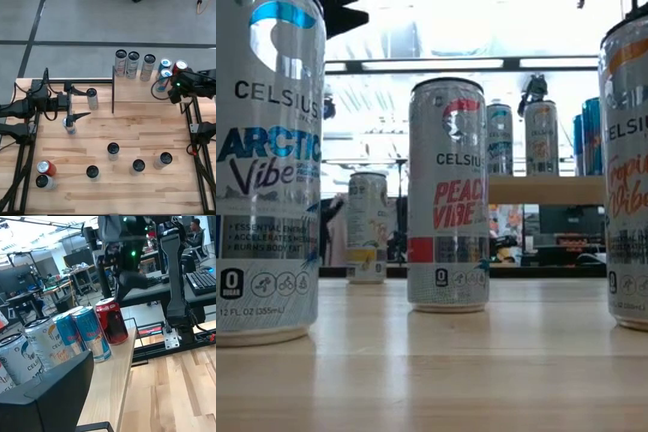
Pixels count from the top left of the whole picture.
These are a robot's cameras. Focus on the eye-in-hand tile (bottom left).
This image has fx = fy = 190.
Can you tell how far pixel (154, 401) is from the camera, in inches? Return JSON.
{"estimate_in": 19.7}
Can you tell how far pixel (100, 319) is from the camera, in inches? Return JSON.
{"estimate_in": 21.2}
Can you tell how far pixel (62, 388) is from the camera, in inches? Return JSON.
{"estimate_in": 3.0}
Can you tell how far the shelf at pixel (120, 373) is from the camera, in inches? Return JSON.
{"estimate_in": 16.6}
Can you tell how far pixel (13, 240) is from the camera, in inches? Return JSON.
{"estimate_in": 193.6}
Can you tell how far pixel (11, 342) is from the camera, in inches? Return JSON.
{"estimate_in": 13.6}
